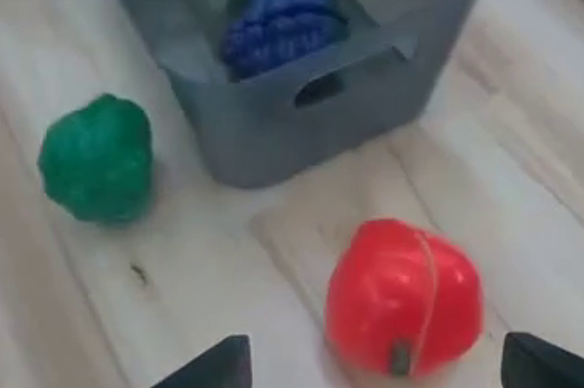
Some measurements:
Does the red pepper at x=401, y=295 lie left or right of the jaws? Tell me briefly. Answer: Right, that's it.
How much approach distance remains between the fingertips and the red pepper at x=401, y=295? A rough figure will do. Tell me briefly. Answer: About 8 centimeters along the axis.
